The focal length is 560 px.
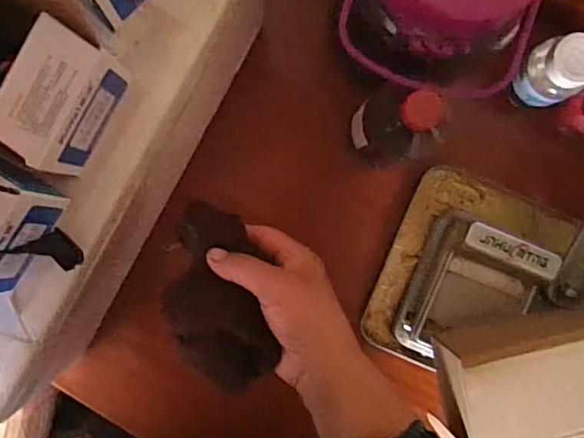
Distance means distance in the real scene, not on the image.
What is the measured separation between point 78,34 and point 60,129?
5.4cm

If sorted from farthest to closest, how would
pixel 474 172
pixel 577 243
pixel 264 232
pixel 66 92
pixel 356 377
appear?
1. pixel 474 172
2. pixel 577 243
3. pixel 264 232
4. pixel 356 377
5. pixel 66 92

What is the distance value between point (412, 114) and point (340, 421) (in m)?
0.221

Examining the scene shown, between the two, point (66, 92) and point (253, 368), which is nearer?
point (66, 92)

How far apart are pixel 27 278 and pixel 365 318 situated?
33.7 cm

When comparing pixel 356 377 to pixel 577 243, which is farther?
pixel 577 243

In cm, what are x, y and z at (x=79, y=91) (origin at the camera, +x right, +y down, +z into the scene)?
(-11.9, -7.2, 31.5)

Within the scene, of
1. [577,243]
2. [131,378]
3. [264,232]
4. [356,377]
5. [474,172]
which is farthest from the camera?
[474,172]

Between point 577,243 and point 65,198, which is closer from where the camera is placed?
point 65,198

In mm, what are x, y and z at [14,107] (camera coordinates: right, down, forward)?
(-138, -55, 279)

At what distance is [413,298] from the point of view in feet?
1.857

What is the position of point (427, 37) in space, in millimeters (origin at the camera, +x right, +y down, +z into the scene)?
(97, -129, 401)

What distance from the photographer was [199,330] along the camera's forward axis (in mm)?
395

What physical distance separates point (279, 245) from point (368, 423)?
0.134 m

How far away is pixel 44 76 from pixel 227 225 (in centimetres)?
15.8

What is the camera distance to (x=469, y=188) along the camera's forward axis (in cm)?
58.9

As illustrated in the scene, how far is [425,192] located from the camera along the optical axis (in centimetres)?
58.3

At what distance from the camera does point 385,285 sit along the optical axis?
0.589 meters

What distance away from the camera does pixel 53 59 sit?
0.286 meters

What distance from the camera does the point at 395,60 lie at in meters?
0.519

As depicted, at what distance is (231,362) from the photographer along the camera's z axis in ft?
1.288

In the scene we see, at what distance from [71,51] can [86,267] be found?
16.1cm

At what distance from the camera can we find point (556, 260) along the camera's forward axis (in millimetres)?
510
